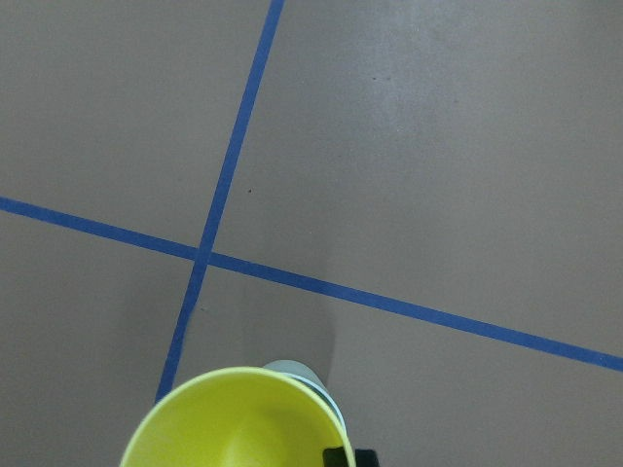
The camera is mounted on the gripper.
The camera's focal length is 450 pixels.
<question>Guess how far the surface at (351, 195) is from the lens. Answer in cm. Digits only.</question>
<answer>34.6</answer>
<question>Please report the distance between the lens and the surface at (164, 186). Answer in cm. Digits only.</question>
<answer>34.5</answer>
<question>Please compute the straight-line distance between the surface at (584, 385) and the surface at (164, 186). Answer in cm. Digits only.</question>
<answer>35.3</answer>
<question>depth of the surface at (246, 218)
Answer in cm. Digits only.</question>
<answer>34.4</answer>
<question>How long would a straight line from the surface at (246, 218) to the surface at (351, 195) be? Answer in cm. Digits only.</question>
<answer>8.3</answer>
<question>Say the depth of the surface at (269, 277). Answer in cm. Digits only.</question>
<answer>34.1</answer>
<question>Quick sanity check: the surface at (320, 88) more than 60 centimetres out from the camera?</question>
<answer>No</answer>
